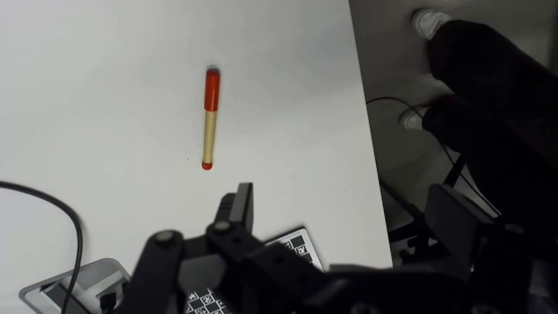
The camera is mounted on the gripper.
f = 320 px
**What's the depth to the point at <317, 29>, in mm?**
I'd say 377 millimeters.

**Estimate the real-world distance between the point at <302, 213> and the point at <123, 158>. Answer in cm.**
~26.5 centimeters

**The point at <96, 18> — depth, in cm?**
The depth is 33.1 centimeters.

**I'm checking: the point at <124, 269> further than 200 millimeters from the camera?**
Yep.

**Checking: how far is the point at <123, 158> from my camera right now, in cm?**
It's roughly 40.6 centimeters from the lens.

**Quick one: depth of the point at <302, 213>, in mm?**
It's about 496 millimeters away.

